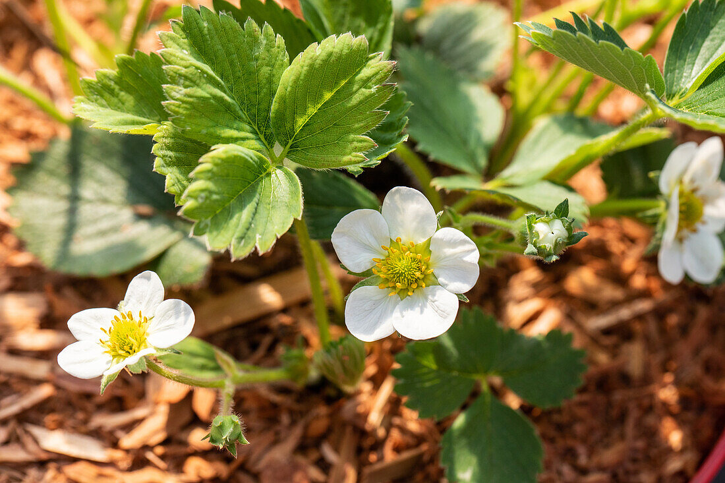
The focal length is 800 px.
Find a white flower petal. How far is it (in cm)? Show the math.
Position in the image: (455, 260)
Opposite edges: (444, 228), (463, 292)
Size in pixels = sqrt((463 - 444)^2 + (292 - 228)^2) = 67 px
Real size ≈ 1.2 cm
Depth = focal length * real size / size in pixels = 800 * 1.2 / 67 = 14.3 cm
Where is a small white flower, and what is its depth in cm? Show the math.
Position in the image: (405, 267)
Opposite edges: (390, 191), (418, 339)
Size in pixels = sqrt((418 - 390)^2 + (339 - 191)^2) = 151 px
Real size ≈ 2.7 cm
Depth = focal length * real size / size in pixels = 800 * 2.7 / 151 = 14.3 cm
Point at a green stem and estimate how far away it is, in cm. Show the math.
Position in the image: (313, 281)
Opposite edges: (300, 218), (327, 343)
Size in pixels = sqrt((327 - 300)^2 + (343 - 218)^2) = 128 px
Real size ≈ 2.6 cm
Depth = focal length * real size / size in pixels = 800 * 2.6 / 128 = 16.2 cm
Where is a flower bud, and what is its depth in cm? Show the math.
Position in the image: (551, 232)
Opposite edges: (524, 254), (573, 218)
Size in pixels = sqrt((573 - 524)^2 + (254 - 218)^2) = 61 px
Real size ≈ 1.0 cm
Depth = focal length * real size / size in pixels = 800 * 1.0 / 61 = 13.1 cm
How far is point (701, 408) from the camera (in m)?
0.207
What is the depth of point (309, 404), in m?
0.192
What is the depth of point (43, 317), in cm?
20.0
